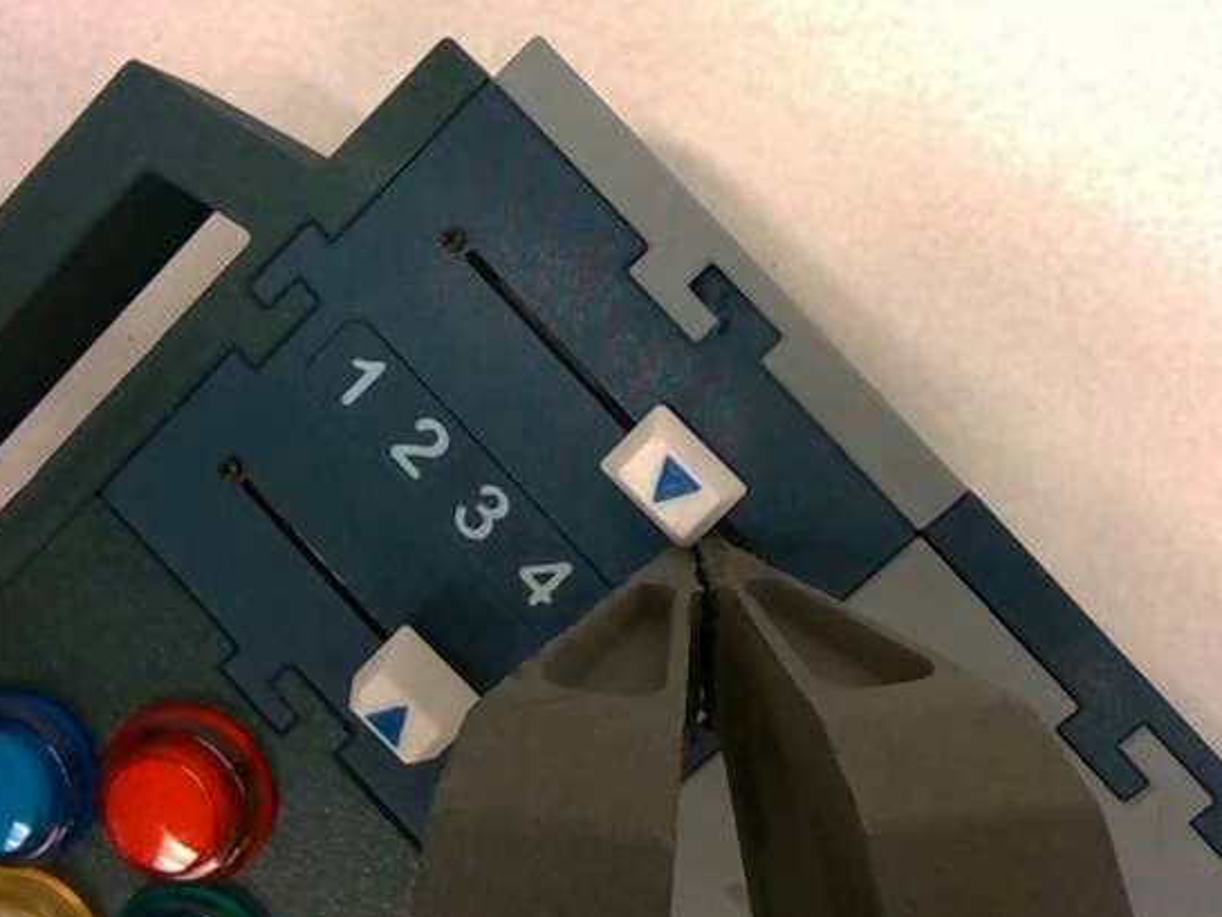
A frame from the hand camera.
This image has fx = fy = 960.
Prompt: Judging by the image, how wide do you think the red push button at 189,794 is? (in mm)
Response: 28

